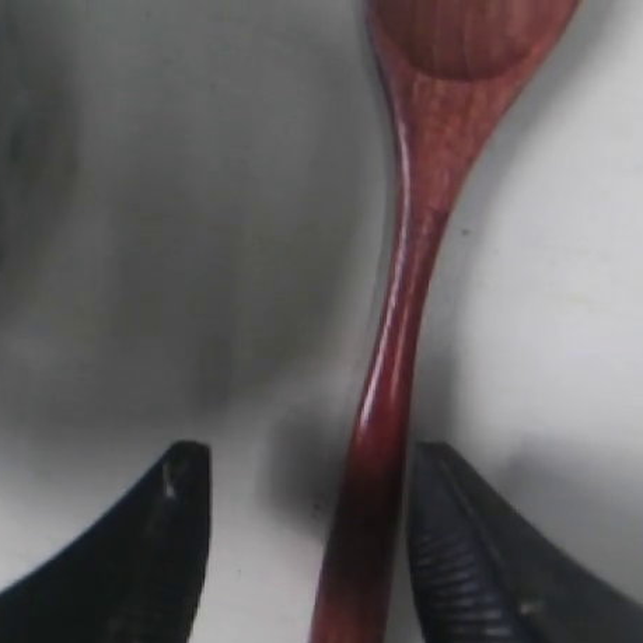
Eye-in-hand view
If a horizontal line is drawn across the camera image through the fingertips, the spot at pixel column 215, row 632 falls below it.
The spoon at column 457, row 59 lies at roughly 0.123 m from the camera.
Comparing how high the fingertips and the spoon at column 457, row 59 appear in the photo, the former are lower.
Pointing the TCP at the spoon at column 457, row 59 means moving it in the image up.
